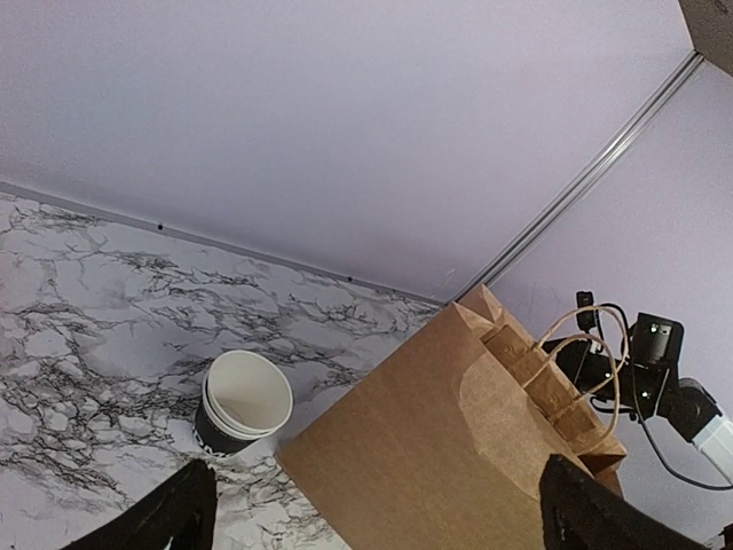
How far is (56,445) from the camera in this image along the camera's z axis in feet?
0.92

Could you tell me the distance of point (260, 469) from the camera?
0.42 metres

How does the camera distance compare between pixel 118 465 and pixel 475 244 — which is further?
pixel 475 244

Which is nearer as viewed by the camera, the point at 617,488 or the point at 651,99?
the point at 617,488

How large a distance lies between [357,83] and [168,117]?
28.6 centimetres

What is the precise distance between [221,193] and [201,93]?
0.18m

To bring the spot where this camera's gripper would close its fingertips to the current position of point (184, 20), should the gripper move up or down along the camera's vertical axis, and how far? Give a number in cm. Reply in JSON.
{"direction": "up", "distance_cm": 39.3}

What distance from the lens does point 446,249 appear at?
880mm

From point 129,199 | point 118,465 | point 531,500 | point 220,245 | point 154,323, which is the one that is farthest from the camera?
point 220,245

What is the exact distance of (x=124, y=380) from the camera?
1.253 ft

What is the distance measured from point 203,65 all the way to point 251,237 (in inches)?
12.86

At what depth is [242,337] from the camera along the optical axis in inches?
21.44

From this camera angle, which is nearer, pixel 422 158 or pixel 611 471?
pixel 611 471

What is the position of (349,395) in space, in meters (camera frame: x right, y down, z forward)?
(-0.023, 0.111, 0.367)

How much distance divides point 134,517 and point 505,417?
0.28 m

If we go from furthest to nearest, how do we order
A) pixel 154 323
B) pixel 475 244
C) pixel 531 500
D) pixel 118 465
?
1. pixel 475 244
2. pixel 154 323
3. pixel 118 465
4. pixel 531 500

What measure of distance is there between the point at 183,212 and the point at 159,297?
0.580ft

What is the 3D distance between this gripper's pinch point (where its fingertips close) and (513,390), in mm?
222

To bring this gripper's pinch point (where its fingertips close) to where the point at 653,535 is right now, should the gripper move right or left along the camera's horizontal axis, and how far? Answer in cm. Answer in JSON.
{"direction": "right", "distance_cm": 5.2}

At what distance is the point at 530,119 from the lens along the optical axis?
2.187 feet

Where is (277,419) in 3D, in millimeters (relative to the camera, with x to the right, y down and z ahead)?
(-95, 136, 359)

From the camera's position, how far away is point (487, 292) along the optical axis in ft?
1.24

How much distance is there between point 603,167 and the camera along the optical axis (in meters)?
0.79

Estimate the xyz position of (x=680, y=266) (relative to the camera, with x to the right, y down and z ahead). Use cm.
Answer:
(62.7, -3.3, 61.8)

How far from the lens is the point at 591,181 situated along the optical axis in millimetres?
807

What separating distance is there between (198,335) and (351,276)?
41.5 centimetres

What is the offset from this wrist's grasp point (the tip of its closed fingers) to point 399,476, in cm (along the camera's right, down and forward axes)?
(2.4, 13.7, 25.5)
